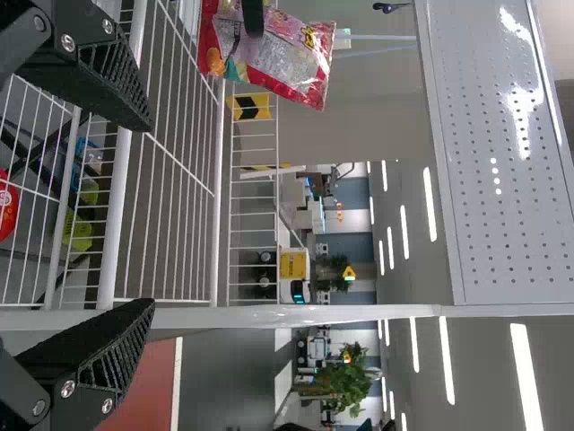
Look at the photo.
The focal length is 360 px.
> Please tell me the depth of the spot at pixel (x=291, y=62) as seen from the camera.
Roughly 544 mm
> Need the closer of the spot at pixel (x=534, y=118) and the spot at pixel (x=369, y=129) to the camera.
The spot at pixel (x=534, y=118)
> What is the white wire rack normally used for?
Holding or displaying goods
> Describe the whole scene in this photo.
The view is turned on its side and shows a white wire rack next to a perforated metal panel, with a shiny pink and red packet near the top. Black gripper fingers reach in from the left. Behind the rack is a large indoor space with plants, long ceiling lights and various equipment.
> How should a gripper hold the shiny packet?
Gently, without crushing its contents
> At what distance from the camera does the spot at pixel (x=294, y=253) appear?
Roughly 4905 mm
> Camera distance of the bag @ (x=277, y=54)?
Roughly 536 mm
